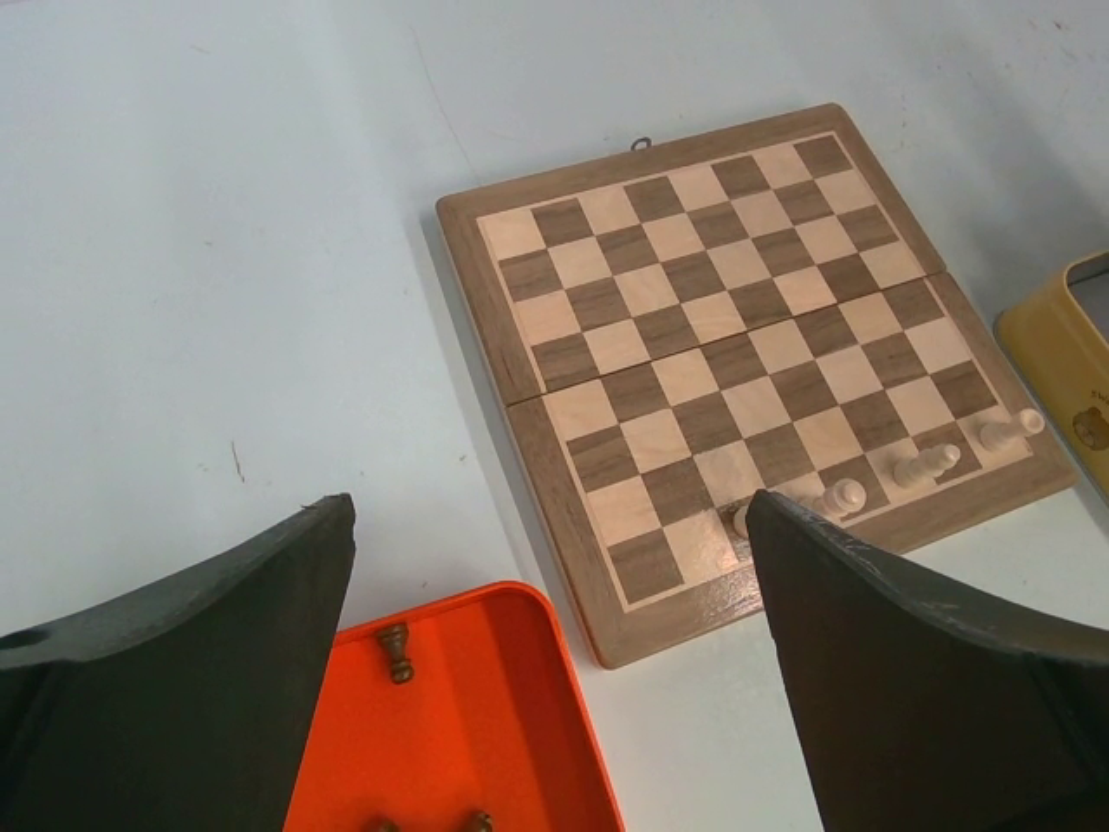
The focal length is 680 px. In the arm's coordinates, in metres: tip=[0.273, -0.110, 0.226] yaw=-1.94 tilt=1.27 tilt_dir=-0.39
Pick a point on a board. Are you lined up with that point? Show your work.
Board: pixel (721, 316)
Where the gripper would land if lowered straight down: (535, 600)
Gap right in the image ≈ 0.107 m
Gap up in the image ≈ 0.165 m
Image right, in the arm's axes = (cos(yaw), sin(yaw)) = (cos(-1.94), sin(-1.94)) = (-0.361, -0.933)
Image up, in the arm's axes = (-sin(yaw), cos(yaw)) = (0.933, -0.361)
Move = gap right * image right + gap up * image up = 0.107 * (-0.361, -0.933) + 0.165 * (0.933, -0.361) = (0.115, -0.159) m
New position = tip + move = (0.273, -0.110) + (0.115, -0.159) = (0.388, -0.269) m
Length of the move = sqrt(0.115^2 + (-0.159)^2) = 0.196 m
Lined up (within 0.02 m)? 0.196 >= 0.02, so no
